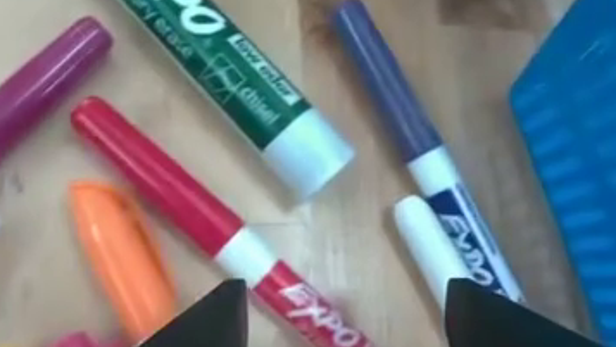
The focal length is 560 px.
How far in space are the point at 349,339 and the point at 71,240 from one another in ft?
0.224

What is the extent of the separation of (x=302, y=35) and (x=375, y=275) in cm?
6.8

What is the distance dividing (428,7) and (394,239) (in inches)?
2.79

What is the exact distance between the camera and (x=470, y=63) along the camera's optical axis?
0.552ft

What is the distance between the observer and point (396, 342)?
141 millimetres

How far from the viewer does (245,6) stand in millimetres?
154

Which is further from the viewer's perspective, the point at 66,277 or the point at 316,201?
the point at 316,201

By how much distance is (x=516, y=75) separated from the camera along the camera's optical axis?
0.564 feet

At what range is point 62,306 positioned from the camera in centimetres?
12.3

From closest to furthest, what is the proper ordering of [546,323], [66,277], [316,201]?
1. [546,323]
2. [66,277]
3. [316,201]

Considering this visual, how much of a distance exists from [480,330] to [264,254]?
2.17 inches

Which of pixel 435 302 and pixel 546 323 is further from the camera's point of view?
pixel 435 302

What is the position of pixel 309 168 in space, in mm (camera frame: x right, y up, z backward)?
(0, 1, -131)

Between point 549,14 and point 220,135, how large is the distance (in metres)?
0.113

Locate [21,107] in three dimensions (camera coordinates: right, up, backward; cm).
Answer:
(-6.5, 1.5, -12.5)

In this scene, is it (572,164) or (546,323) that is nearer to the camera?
(546,323)

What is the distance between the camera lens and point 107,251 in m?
0.120

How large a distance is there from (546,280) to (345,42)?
3.40 inches

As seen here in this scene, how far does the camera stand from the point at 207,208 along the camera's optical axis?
12.8cm

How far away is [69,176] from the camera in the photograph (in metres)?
0.131

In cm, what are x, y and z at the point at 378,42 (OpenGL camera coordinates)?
(1.9, 3.5, -15.2)

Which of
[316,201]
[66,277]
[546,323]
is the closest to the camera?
[546,323]

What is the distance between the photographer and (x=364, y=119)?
0.155m
